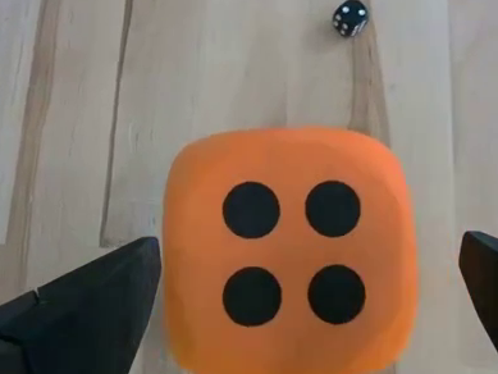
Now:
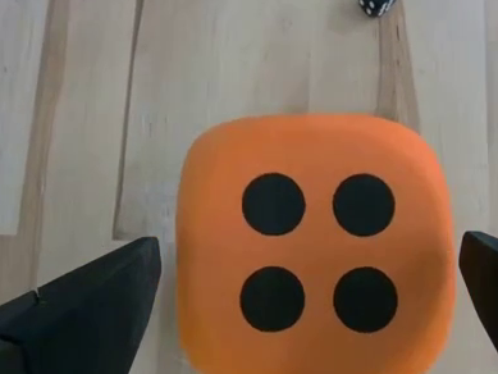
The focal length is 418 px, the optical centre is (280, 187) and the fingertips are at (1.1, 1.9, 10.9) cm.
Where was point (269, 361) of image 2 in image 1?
[251, 354]
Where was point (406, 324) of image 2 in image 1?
[374, 316]
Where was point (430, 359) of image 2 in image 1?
[398, 346]
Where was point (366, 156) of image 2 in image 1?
[336, 165]
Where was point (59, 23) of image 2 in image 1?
[48, 41]
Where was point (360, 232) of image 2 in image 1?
[330, 233]
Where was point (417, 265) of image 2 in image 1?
[382, 262]
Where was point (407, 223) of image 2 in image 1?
[372, 224]
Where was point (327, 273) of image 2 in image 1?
[301, 271]
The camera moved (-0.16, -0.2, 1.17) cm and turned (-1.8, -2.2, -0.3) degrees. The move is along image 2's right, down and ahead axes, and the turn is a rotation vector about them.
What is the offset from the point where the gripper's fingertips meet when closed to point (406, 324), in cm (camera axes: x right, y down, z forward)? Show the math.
Same point in image 1: (374, 316)
Lens distortion: small
Without the rotation = (374, 316) rotated by (1.8, 2.2, 0.3) degrees = (389, 303)
Parallax in y = 303 − 324 = -21 px
Pixels from centre = 303 − 187 = 116 px
Depth = (focal length × move down − pixels from centre × move ahead) ÷ parallax = (418 × (-0.2) − 116 × 1.17) ÷ (-21) = (-83.6 − 135.72) ÷ (-21) = -219.32 ÷ (-21) = 10.4 cm
Right of the camera = (x − centre x) × depth ÷ focal length = (406 − 280) × 10.4 ÷ 418 = 3.1 cm
Down from the camera = (y − centre y) × depth ÷ focal length = (324 − 187) × 10.4 ÷ 418 = 3.4 cm
From the fingertips = (right, down, depth) − fingertips = (3.1, 3.4, 10.4) − (1.1, 1.9, 10.9) = (2.0, 1.5, -0.5) cm
Between the fingers? maybe
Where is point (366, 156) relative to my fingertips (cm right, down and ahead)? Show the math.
Same point in image 1: (336, 165)
Lens distortion: small
Without the rotation = (336, 165) rotated by (1.8, 2.2, 0.3) degrees = (353, 152)
Parallax in x = 353 − 366 = -13 px
Pixels from centre = 353 − 280 = 73 px
Depth = (focal length × move right − pixels from centre × move ahead) ÷ parallax = (418 × (-0.16) − 73 × 1.17) ÷ (-13) = (-66.88 − 85.41) ÷ (-13) = -152.29 ÷ (-13) = 11.7 cm
Right of the camera = (x − centre x) × depth ÷ focal length = (366 − 280) × 11.7 ÷ 418 = 2.4 cm
Down from the camera = (y − centre y) × depth ÷ focal length = (156 − 187) × 11.7 ÷ 418 = -0.9 cm
From the fingertips = (right, down, depth) − fingertips = (2.4, -0.9, 11.7) − (1.1, 1.9, 10.9) = (1.3, -2.8, 0.8) cm
Between the fingers? no
